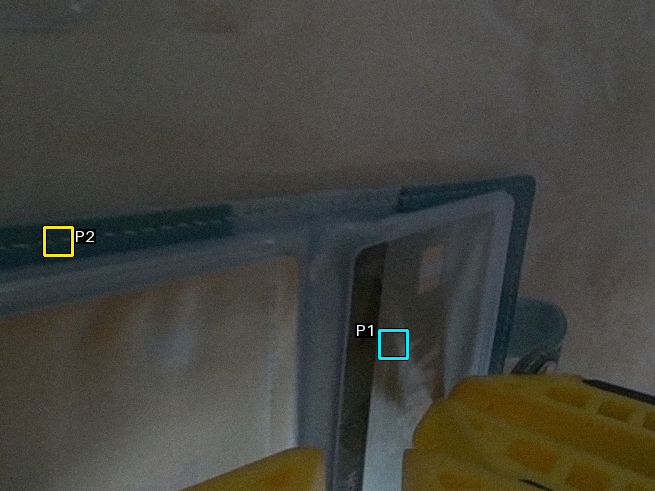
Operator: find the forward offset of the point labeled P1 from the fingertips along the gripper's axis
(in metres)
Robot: roughly 0.046 meters
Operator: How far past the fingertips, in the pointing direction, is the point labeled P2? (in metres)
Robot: roughly 0.011 meters
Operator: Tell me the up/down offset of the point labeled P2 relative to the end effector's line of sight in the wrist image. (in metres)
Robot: 0.035 meters up
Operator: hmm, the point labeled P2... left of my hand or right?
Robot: left
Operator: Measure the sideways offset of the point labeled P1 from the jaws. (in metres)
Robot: 0.007 meters to the right
